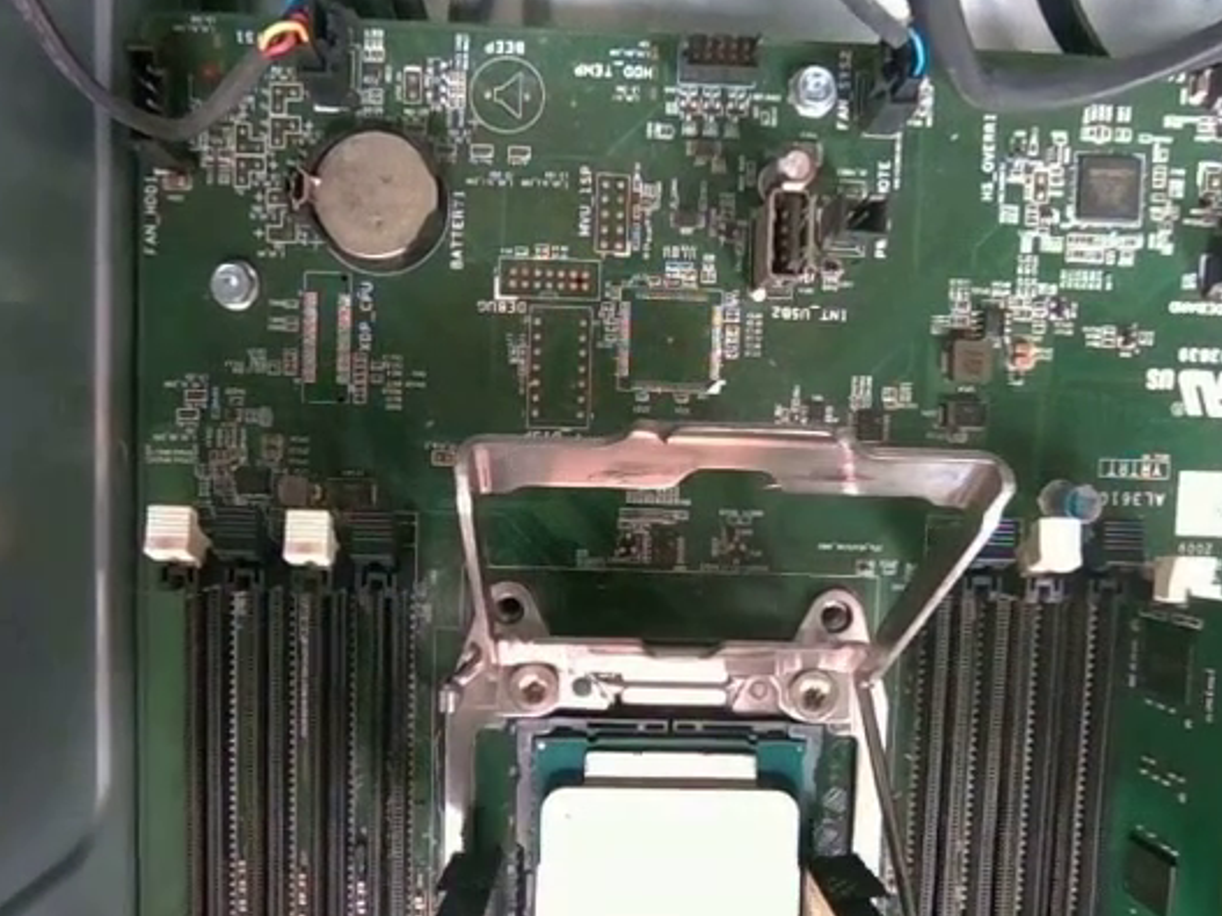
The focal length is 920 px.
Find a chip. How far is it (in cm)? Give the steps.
Pixel: (1107, 177)
Opposite edges: (1109, 154), (1109, 223)
Apparent size = 223 - 154 = 69 px
Real size ≈ 1.2 cm
Distance from the camera = focal length * real size / apparent size = 920 * 1.2 / 69 = 16.0 cm
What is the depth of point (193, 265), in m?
0.154
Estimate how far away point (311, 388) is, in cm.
15.6
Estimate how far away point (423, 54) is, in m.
0.153
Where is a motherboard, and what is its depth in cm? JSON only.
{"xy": [453, 235], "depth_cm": 15.5}
